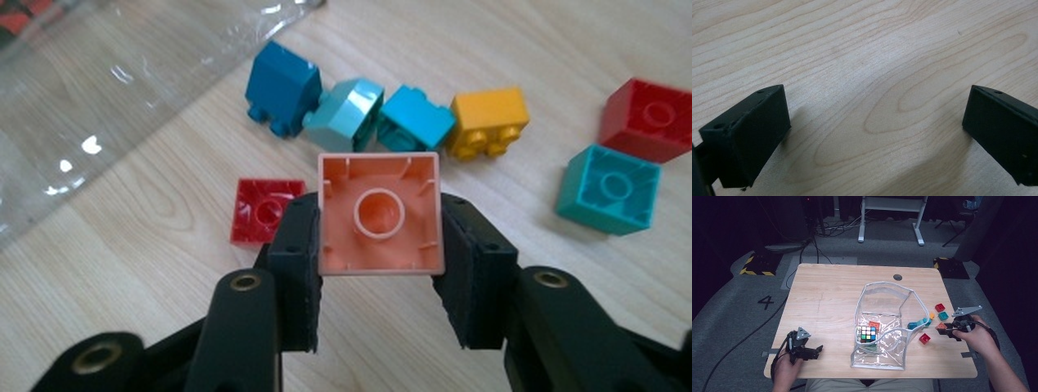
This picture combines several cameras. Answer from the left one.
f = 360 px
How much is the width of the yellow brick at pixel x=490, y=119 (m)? 0.033
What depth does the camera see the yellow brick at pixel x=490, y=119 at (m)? 0.161
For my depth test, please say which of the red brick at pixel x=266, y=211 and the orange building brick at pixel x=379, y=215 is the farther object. red brick
